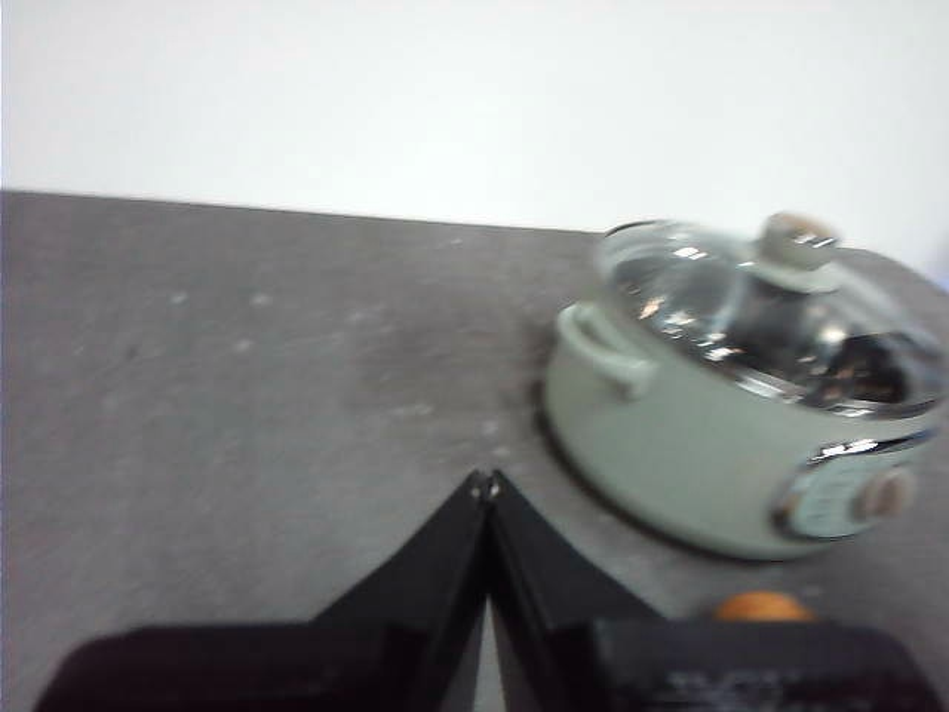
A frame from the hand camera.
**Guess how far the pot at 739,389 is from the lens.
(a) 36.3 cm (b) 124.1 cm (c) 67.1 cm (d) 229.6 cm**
(a) 36.3 cm

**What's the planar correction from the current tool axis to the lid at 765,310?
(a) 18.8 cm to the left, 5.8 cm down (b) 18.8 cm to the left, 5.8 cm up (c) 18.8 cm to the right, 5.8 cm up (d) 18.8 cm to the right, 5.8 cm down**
(d) 18.8 cm to the right, 5.8 cm down

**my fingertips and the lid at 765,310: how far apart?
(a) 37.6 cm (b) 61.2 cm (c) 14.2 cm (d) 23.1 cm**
(a) 37.6 cm

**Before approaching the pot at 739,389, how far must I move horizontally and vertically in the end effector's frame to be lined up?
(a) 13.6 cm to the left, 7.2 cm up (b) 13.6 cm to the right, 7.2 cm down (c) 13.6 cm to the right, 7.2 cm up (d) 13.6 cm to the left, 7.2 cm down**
(b) 13.6 cm to the right, 7.2 cm down

